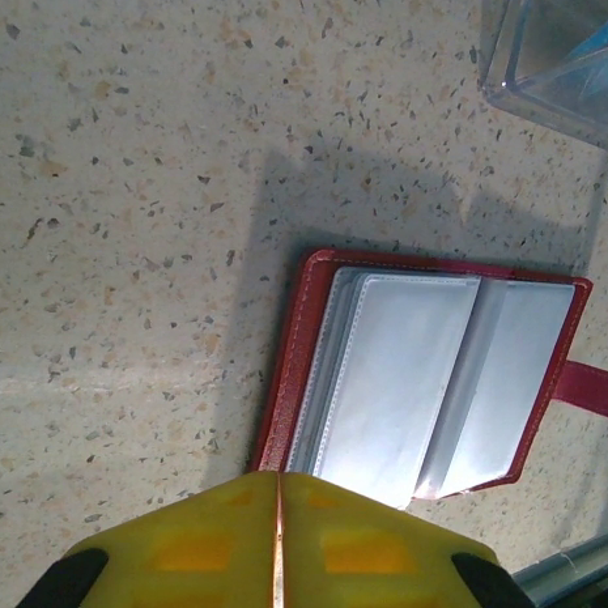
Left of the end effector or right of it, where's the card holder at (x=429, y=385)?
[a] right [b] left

a

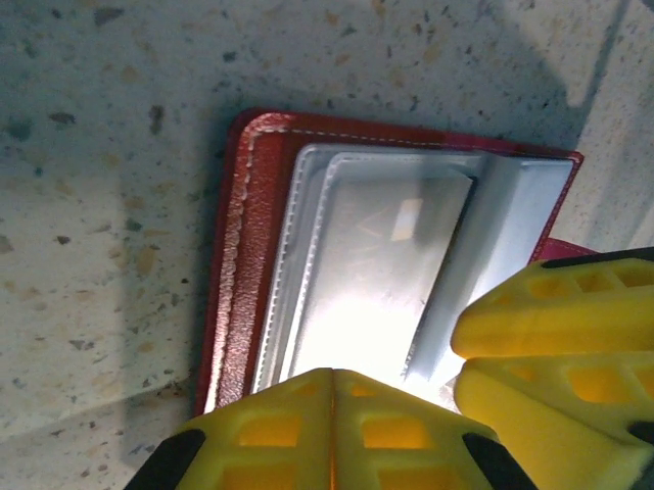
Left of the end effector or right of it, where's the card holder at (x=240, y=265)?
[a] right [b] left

b

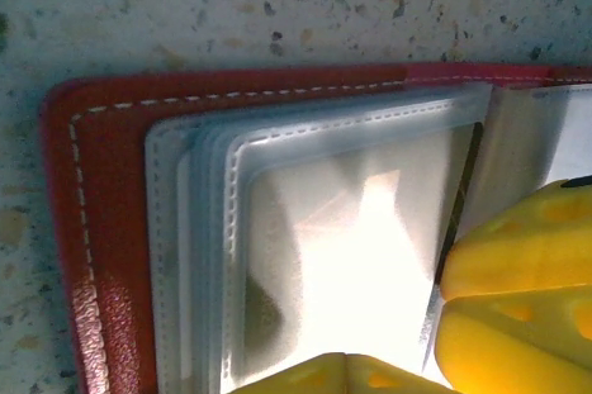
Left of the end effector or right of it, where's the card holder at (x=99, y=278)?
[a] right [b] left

b

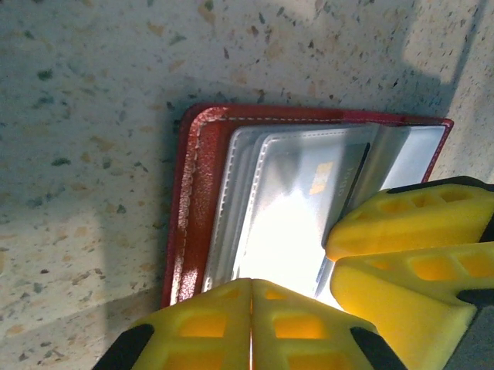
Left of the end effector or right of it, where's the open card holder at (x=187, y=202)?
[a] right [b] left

b

